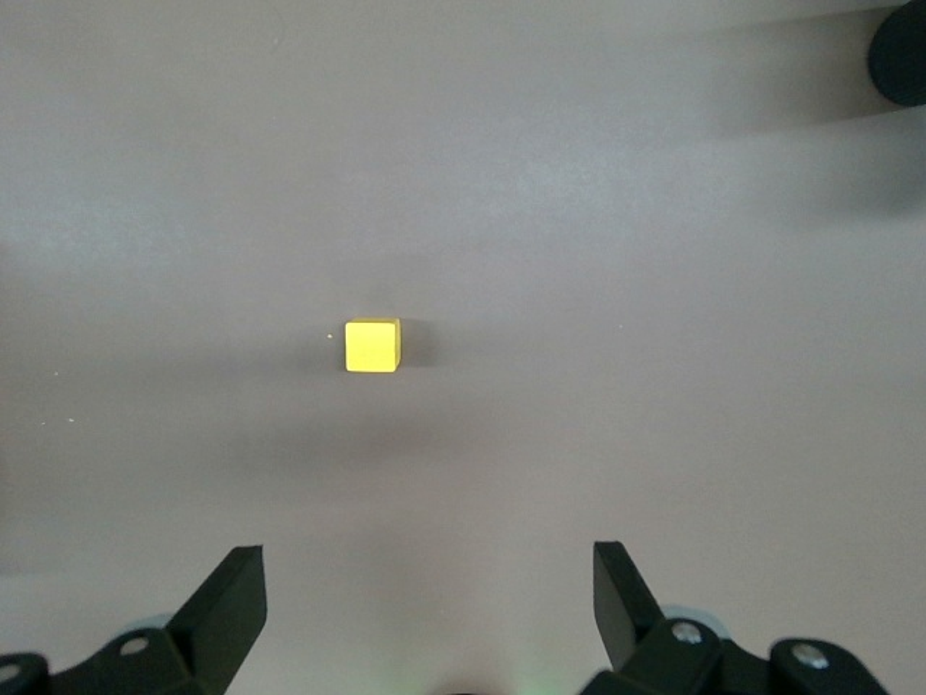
- Looking at the picture, what's the actual width of the yellow block? Use a full sentence.
- From the image, the width of the yellow block is estimated at 2.1 inches.
